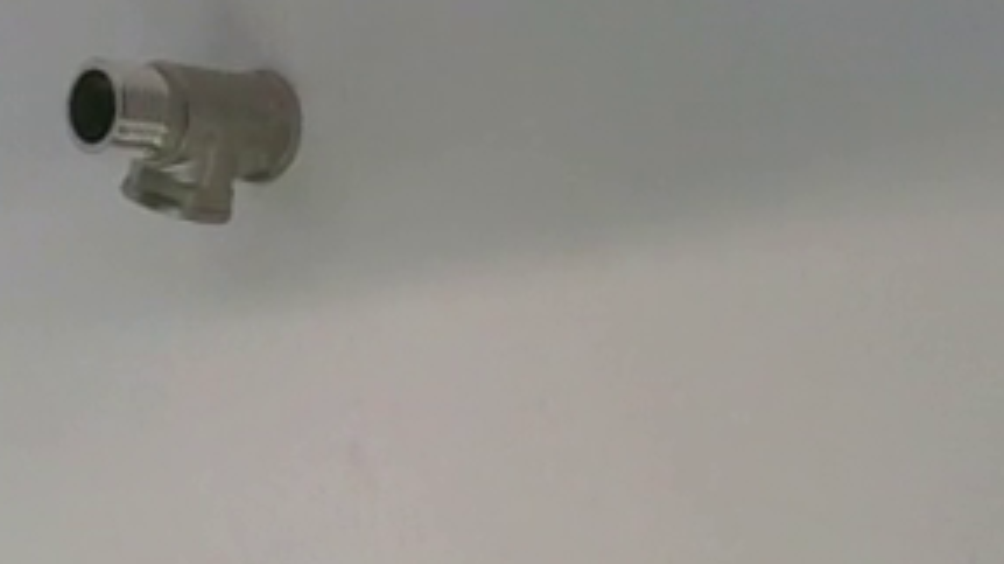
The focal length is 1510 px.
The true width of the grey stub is 3 cm.
